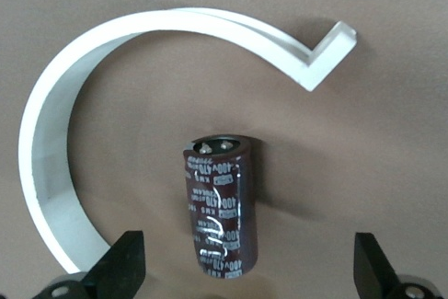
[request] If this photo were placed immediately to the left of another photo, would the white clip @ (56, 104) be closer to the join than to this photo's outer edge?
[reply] No
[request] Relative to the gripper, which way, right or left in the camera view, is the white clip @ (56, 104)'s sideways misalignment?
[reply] Left
